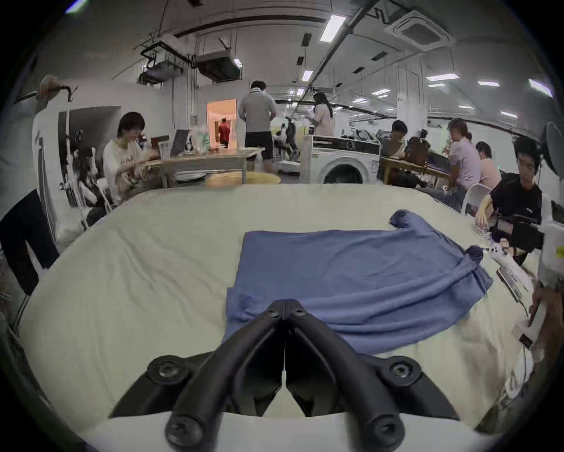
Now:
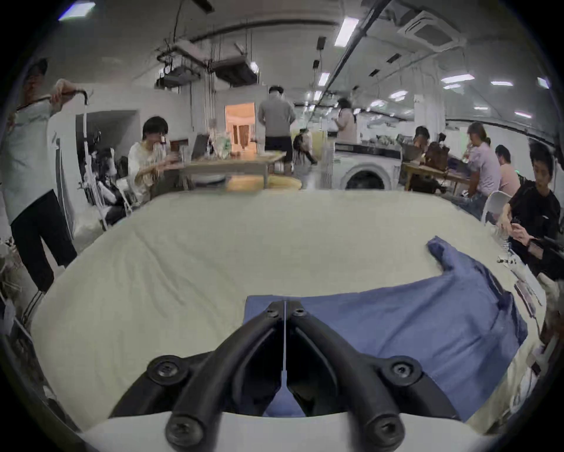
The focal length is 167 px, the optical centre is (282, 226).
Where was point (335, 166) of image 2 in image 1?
[313, 161]
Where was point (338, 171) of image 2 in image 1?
[316, 165]
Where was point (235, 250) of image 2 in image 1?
[211, 243]
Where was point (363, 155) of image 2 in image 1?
[342, 150]
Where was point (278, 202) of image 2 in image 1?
[255, 196]
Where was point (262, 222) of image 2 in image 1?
[238, 216]
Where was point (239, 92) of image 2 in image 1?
[221, 88]
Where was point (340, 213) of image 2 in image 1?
[316, 206]
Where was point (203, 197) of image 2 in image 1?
[181, 193]
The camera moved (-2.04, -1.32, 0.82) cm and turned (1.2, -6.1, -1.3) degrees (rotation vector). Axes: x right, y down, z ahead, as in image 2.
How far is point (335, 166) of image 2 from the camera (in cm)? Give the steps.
In image 1: (313, 161)
Lens distortion: small
Without the rotation = (313, 161) rotated by (-1.2, 6.1, 1.3) degrees = (333, 164)
Disparity in x = 333 − 335 = -2 px, too small to triangulate
Depth by eye ≈ 112.8 cm
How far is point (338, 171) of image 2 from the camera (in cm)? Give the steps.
In image 1: (316, 165)
Lens distortion: small
Without the rotation = (316, 165) rotated by (-1.2, 6.1, 1.3) degrees = (336, 168)
Disparity in y = 168 − 171 = -3 px, too small to triangulate
Depth by eye ≈ 114.3 cm
